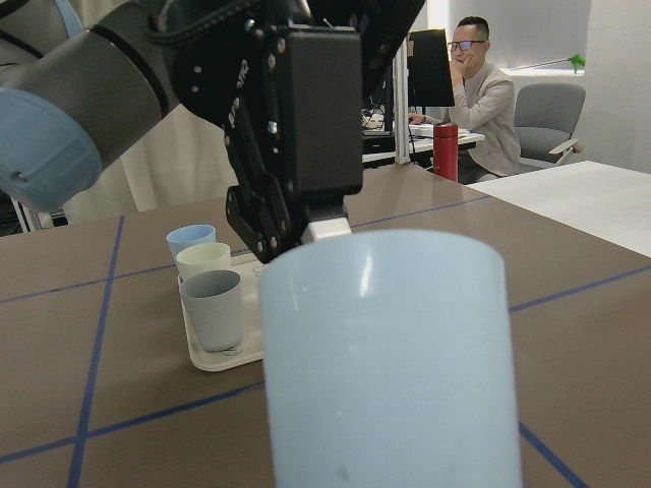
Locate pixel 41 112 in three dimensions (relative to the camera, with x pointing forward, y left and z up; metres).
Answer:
(0.255, 0.155, 0.071)

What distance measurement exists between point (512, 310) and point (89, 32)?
21.86 inches

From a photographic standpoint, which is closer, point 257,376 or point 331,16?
point 331,16

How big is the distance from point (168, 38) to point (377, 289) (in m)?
0.15

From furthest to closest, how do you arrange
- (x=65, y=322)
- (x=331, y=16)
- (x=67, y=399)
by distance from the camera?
1. (x=65, y=322)
2. (x=67, y=399)
3. (x=331, y=16)

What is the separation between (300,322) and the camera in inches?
5.50

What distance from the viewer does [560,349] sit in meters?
0.53

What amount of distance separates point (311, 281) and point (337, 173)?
5.7 centimetres

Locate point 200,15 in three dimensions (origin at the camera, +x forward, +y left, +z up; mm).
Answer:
(205, 55, 99)

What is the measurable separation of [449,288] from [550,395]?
406mm

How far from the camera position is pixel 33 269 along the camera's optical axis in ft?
2.98

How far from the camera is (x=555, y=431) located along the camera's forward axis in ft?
1.40

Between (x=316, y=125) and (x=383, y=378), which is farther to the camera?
(x=316, y=125)

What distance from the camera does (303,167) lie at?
17.6 centimetres

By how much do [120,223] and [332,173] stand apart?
1073mm

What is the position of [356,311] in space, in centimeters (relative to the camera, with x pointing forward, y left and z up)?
(13.3, -0.8, -2.0)

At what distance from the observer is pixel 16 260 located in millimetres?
964

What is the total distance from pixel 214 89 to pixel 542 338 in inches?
19.22

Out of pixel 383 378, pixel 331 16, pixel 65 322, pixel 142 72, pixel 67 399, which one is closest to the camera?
pixel 383 378

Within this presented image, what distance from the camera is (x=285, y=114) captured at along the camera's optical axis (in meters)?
0.18

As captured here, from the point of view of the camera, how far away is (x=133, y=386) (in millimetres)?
546

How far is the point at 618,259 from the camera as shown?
0.72 m

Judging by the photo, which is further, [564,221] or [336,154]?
[564,221]
